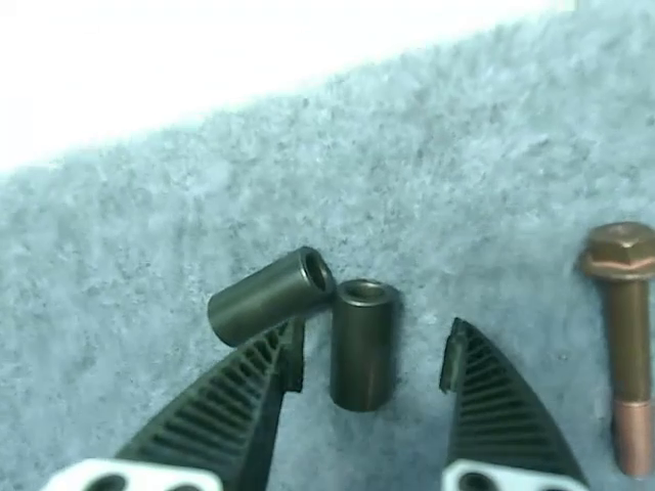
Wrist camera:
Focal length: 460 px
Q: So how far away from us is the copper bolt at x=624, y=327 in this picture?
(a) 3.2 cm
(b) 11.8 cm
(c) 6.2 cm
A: (b) 11.8 cm
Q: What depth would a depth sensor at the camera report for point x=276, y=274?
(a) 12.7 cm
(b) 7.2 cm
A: (a) 12.7 cm
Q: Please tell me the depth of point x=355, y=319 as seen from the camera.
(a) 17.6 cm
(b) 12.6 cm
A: (b) 12.6 cm
